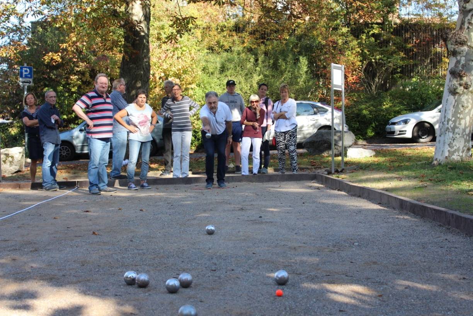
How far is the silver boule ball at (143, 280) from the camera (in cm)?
464.5
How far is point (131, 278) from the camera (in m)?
4.711
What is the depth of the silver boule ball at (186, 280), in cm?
462.5
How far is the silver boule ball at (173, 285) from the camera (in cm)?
447.7
